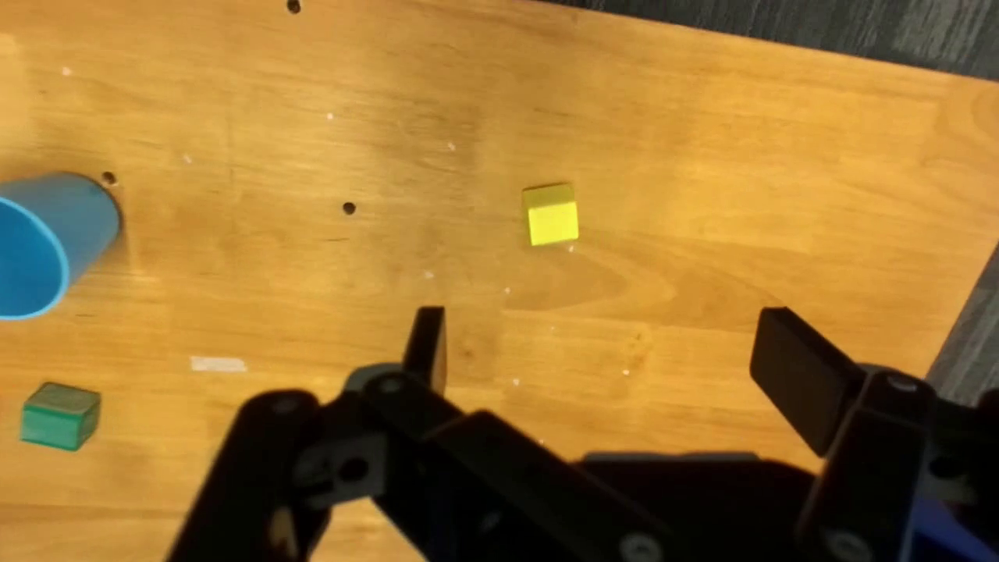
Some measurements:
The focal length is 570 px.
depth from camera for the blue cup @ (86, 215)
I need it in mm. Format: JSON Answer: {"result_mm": 345}
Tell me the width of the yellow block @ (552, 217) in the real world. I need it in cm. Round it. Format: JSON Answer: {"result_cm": 4}
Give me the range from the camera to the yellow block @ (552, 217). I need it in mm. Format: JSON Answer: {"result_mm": 392}
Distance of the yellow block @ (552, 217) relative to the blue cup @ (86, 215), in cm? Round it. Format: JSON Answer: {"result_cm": 29}
